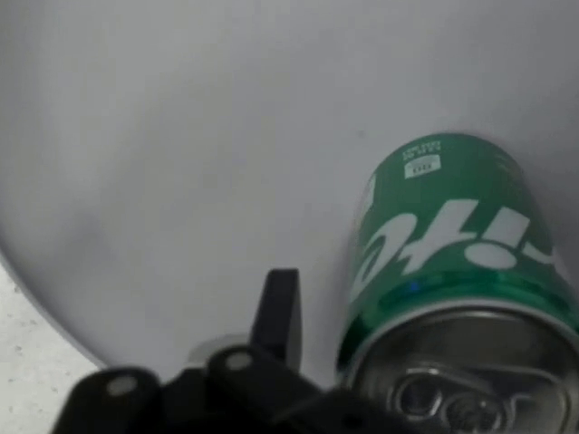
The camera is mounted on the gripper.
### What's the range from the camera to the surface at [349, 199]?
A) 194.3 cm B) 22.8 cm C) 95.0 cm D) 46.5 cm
B

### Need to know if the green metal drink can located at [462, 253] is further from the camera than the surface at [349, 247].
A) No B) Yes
A

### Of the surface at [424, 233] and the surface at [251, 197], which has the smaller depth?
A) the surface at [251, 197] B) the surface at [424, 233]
B

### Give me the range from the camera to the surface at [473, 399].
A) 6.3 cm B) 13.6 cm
B

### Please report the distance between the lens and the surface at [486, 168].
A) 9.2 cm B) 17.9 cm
B

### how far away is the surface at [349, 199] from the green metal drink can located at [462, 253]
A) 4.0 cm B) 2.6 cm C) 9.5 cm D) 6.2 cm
C

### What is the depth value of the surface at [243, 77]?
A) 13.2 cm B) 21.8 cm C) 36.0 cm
B

